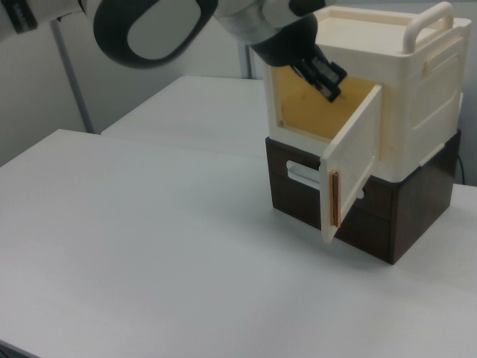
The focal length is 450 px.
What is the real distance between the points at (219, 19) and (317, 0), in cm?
9.6
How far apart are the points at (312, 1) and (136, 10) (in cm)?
16.2
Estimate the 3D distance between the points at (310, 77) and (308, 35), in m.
0.07
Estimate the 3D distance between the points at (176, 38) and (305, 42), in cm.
15.5
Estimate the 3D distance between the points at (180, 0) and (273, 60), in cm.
15.2
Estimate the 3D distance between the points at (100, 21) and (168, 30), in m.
0.06
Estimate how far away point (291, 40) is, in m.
0.47
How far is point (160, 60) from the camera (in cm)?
41.2
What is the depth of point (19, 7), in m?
0.45
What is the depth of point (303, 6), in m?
0.42
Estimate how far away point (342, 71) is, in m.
0.51
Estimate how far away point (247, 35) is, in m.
0.45
